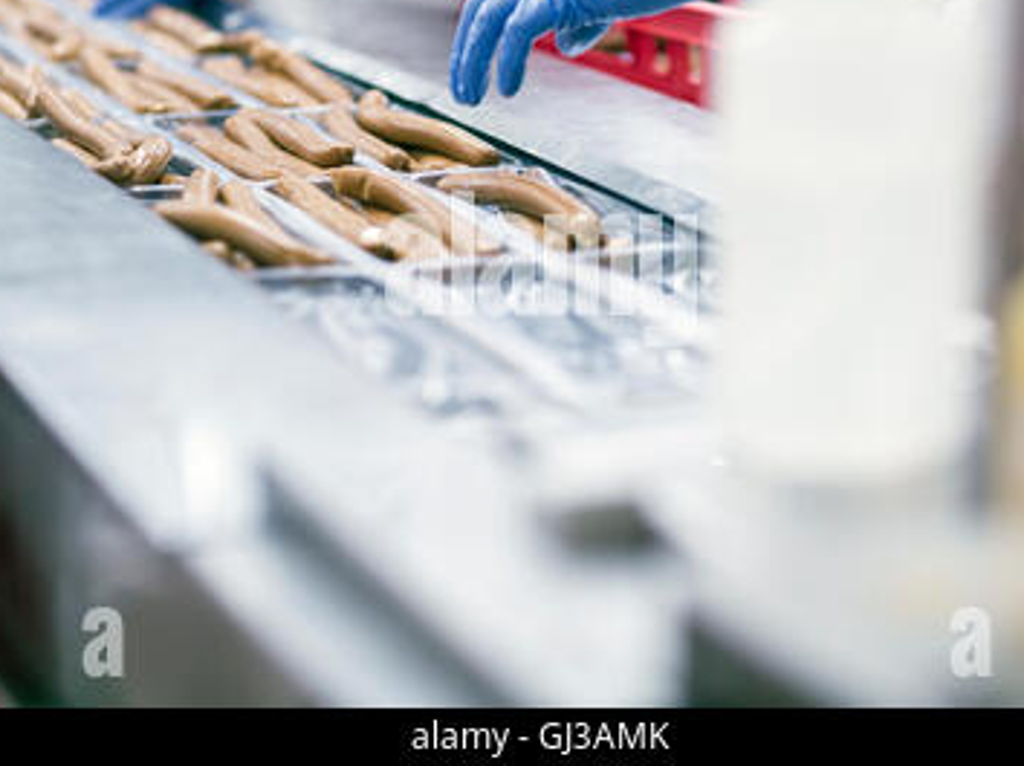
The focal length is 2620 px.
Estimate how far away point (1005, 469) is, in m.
1.054
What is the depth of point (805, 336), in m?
1.041
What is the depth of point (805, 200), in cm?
103.2
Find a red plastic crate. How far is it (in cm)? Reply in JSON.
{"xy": [646, 41], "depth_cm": 196.7}
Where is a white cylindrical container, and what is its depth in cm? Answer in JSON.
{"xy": [848, 186], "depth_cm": 102.9}
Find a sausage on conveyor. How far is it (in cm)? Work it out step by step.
Position in the image: (241, 235)
Edges: (157, 206), (325, 264)
Apparent size = √((325 − 157)² + (264 − 206)²) = 178 px
Actual size ≈ 9.9 cm
Distance = focal length × actual size ÷ apparent size = 2620 × 9.9 ÷ 178 = 145.7 cm
